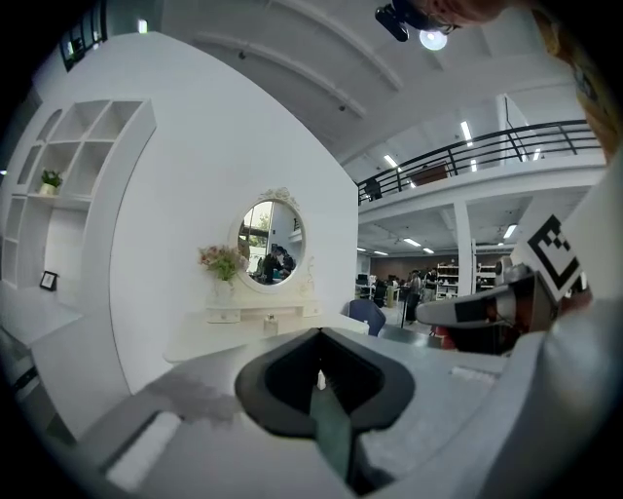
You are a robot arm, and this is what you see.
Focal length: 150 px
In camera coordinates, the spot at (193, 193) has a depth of 66.1 centimeters.
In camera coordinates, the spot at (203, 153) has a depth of 67.8 centimeters.
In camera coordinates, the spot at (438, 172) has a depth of 211.7 centimeters.
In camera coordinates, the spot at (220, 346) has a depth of 43.0 centimeters.
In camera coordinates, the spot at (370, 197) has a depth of 333.0 centimeters.
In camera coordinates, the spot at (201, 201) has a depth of 68.8 centimeters.
